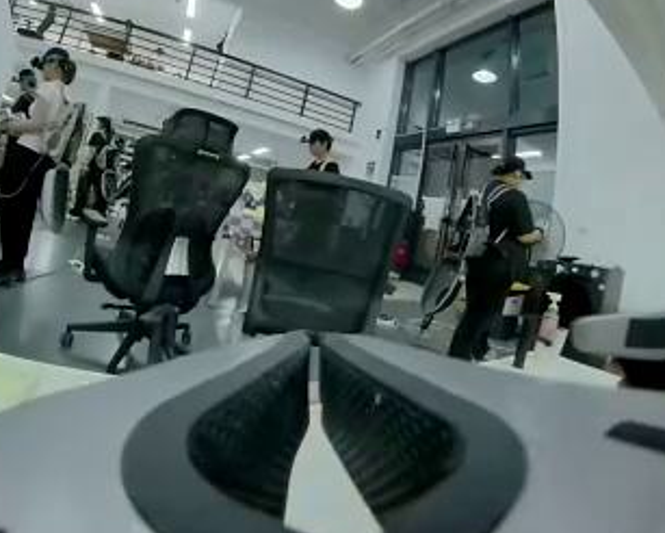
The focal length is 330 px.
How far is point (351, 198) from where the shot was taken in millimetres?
1051

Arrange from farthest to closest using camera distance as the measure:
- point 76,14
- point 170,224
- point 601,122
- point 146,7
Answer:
point 146,7 → point 76,14 → point 601,122 → point 170,224

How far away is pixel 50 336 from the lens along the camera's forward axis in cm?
129.0

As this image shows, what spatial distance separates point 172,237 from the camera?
122.3 cm

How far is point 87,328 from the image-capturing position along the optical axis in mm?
1335

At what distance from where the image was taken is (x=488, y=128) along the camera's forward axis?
14.410ft

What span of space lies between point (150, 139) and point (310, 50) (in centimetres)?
650.0

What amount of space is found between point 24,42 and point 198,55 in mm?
3332

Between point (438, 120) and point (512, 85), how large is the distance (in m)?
1.50

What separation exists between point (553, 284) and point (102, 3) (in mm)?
8808

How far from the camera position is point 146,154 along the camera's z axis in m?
1.03

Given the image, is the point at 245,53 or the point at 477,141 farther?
the point at 245,53

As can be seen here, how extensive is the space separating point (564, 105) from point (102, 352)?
15.696 ft

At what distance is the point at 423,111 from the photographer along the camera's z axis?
5.59 m

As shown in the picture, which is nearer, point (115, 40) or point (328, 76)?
point (115, 40)

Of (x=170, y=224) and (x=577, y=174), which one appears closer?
(x=170, y=224)

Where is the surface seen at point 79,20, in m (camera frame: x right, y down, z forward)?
(-4.758, -4.245, 3.871)

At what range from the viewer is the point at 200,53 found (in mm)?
5270

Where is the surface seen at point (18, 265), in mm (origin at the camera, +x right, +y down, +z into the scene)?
(-2114, 134, 1727)

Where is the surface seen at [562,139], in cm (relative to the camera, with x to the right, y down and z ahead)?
(271.9, -131.7, 321.2)

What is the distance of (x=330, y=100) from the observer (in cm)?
639.1

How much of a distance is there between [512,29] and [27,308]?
21.452ft

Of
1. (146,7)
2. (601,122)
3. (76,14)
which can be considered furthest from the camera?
(146,7)
